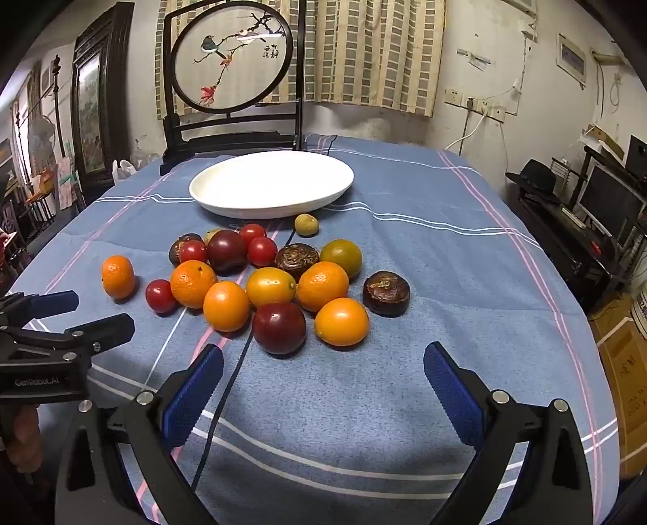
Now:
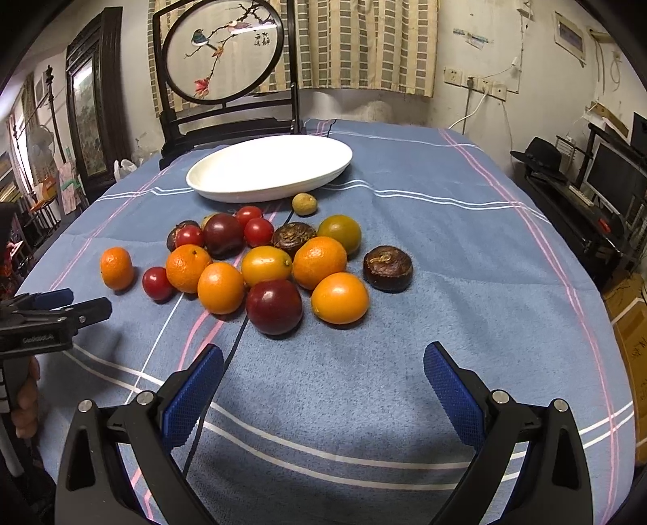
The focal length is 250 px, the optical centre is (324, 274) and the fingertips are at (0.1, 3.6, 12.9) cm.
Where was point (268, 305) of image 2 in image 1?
[274, 327]
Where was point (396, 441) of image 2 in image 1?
[392, 455]
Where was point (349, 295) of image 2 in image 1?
[351, 319]
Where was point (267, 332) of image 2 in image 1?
[271, 351]
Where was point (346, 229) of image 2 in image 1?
[348, 254]
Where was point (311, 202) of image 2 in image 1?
[314, 224]
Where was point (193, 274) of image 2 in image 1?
[198, 290]
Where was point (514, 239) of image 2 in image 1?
[507, 265]
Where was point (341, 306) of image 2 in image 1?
[343, 329]
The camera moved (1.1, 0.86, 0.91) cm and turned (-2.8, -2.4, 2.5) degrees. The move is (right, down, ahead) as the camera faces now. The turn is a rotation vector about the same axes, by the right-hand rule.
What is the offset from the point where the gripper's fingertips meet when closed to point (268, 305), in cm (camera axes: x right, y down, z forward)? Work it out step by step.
Same point in image 1: (274, 327)
Lens distortion: small
Without the rotation = (274, 327) rotated by (2.8, 2.4, -2.5) degrees = (287, 316)
Disparity in x = 287 - 268 = 19 px
Pixels from centre = 287 - 324 = -37 px
Depth = (focal length * move right - pixels from centre * move ahead) / disparity = (250 * 1.1 - (-37) * 0.91) / 19 = (275 - (-33.67)) / 19 = 308.67 / 19 = 16.2 cm
Right of the camera: about -3.8 cm
Down from the camera: about 2.1 cm
Offset = (right, down, depth) - fingertips = (-3.8, 2.1, 16.2) - (0.1, 3.6, 12.9) = (-3.9, -1.5, 3.3) cm
Is that point where the fingertips would close? no
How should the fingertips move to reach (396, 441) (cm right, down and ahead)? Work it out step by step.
Same point in image 1: (392, 455)
Lens distortion: too large to triangulate
Depth: about 11.5 cm
Right of the camera: about 4.1 cm
Down from the camera: about 9.5 cm
Offset = (right, down, depth) - fingertips = (4.1, 9.5, 11.5) - (0.1, 3.6, 12.9) = (4.0, 5.9, -1.4) cm
Is that point where the fingertips would close? no
